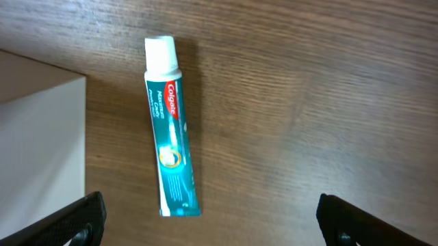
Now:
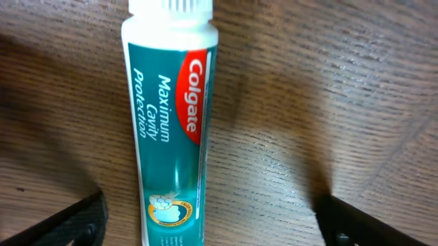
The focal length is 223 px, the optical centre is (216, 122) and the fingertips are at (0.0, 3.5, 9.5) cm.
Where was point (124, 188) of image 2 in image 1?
[149, 153]
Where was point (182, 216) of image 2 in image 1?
[176, 161]
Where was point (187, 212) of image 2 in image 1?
[178, 158]
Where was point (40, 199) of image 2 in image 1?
[107, 163]
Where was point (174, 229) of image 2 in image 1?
[173, 169]
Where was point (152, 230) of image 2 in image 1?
[162, 170]
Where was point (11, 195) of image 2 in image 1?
[94, 161]
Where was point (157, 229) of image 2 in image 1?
[165, 170]
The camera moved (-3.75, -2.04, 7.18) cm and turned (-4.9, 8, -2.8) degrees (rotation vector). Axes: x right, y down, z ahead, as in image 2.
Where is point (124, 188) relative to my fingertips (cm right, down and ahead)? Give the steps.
Same point in image 1: (149, 153)
Lens distortion: small
With the camera's turn undone = (149, 153) rotated by (4.9, -8, 2.8) degrees = (113, 131)
Disparity in y = 131 - 188 = -57 px
Pixels from centre = 131 - 122 = 9 px
Depth = (focal length × move down - pixels from centre × move ahead) / disparity = (223 × (-2.04) - 9 × 7.18) / (-57) = (-454.92 - 64.62) / (-57) = -519.54 / (-57) = 9.1 cm
Right of the camera = (x - centre x) × depth / focal length = (124 - 216) × 9.1 / 223 = -3.8 cm
Down from the camera = (y - centre y) × depth / focal length = (188 - 122) × 9.1 / 223 = 2.7 cm
Offset = (right, down, depth) - fingertips = (-3.8, 2.7, 9.1) - (0.0, 3.5, 9.5) = (-3.8, -0.8, -0.4) cm
Would the fingertips close on that exact spot? maybe
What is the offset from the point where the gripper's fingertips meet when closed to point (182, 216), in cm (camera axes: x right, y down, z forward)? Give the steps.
Same point in image 1: (176, 161)
Lens distortion: small
With the camera's turn undone = (176, 161) rotated by (4.9, -8, 2.8) degrees = (142, 140)
Disparity in y = 140 - 216 = -76 px
Pixels from centre = 140 - 122 = 18 px
Depth = (focal length × move down - pixels from centre × move ahead) / disparity = (223 × (-2.04) - 18 × 7.18) / (-76) = (-454.92 - 129.24) / (-76) = -584.16 / (-76) = 7.7 cm
Right of the camera = (x - centre x) × depth / focal length = (182 - 216) × 7.7 / 223 = -1.2 cm
Down from the camera = (y - centre y) × depth / focal length = (216 - 122) × 7.7 / 223 = 3.2 cm
Offset = (right, down, depth) - fingertips = (-1.2, 3.2, 7.7) - (0.0, 3.5, 9.5) = (-1.2, -0.3, -1.8) cm
Would the fingertips close on that exact spot? yes
